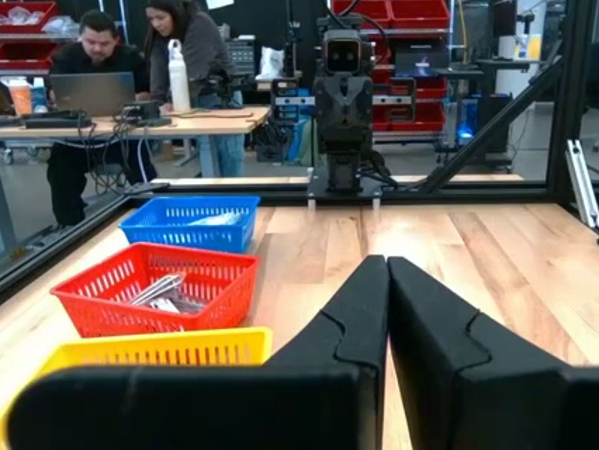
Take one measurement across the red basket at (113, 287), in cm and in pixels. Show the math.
Real size ≈ 17.1 cm
Edges: (54, 294), (254, 281)
Size in pixels = √((254 − 54)² + (294 − 281)²) = 200 px
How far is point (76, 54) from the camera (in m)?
2.454
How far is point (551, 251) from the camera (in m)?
0.590
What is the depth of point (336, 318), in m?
0.073
